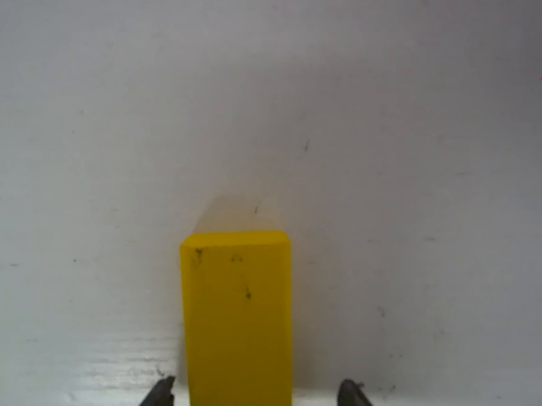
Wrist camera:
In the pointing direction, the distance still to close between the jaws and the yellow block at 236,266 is 0.8 cm.
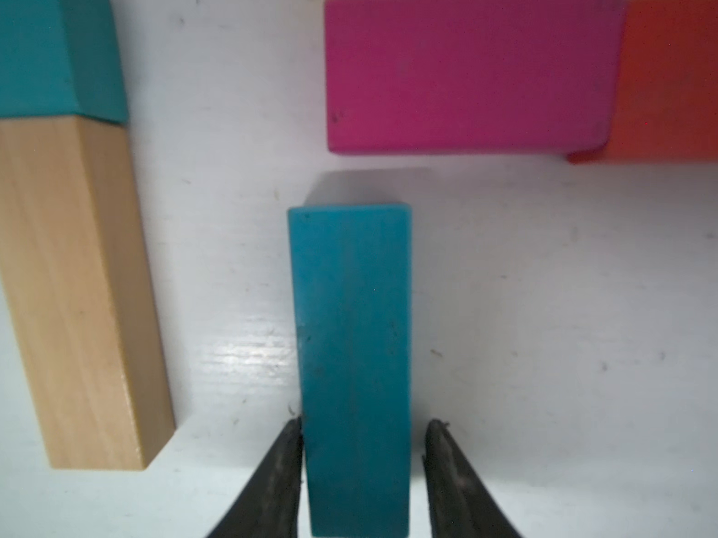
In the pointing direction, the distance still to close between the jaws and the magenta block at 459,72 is 1.6 cm.
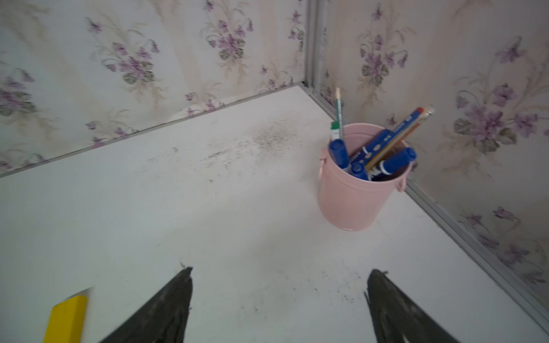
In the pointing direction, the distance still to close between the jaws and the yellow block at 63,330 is 6.0 cm.
